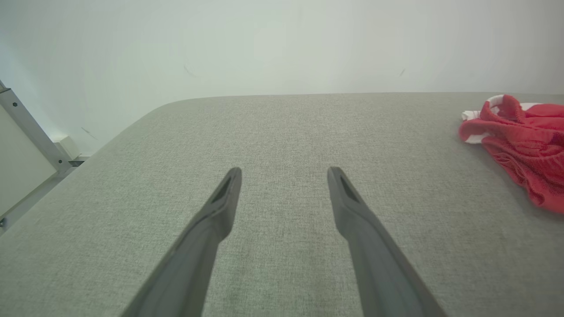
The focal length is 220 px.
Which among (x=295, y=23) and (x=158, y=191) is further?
(x=295, y=23)

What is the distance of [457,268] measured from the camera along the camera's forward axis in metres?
0.15

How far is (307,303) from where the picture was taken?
0.492 ft

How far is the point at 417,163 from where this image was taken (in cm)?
23.6

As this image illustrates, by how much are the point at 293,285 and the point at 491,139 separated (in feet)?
0.87

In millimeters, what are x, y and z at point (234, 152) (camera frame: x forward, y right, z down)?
(279, -63, -19)

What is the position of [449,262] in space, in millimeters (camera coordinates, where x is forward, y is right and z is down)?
(159, 128, 73)

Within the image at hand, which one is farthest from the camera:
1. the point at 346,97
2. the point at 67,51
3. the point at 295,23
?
the point at 67,51

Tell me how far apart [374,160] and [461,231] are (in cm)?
10.3

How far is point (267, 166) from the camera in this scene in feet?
0.82

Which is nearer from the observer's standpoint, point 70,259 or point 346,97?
point 70,259

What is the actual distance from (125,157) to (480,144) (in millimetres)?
475

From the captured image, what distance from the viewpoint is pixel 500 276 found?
148 millimetres

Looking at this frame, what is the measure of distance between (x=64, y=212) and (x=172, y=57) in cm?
52.8

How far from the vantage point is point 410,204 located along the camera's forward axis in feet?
0.65

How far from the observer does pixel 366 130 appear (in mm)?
293

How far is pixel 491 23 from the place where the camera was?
491 millimetres

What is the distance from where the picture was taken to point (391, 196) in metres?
0.20

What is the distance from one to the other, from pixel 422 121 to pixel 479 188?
0.14 metres

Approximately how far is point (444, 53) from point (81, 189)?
806 millimetres

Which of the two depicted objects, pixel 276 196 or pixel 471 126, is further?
pixel 471 126

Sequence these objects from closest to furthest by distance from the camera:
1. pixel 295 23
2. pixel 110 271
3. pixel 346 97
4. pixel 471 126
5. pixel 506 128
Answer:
1. pixel 110 271
2. pixel 506 128
3. pixel 471 126
4. pixel 346 97
5. pixel 295 23

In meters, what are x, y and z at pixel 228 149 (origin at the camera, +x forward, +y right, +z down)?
(0.286, -0.073, -0.025)
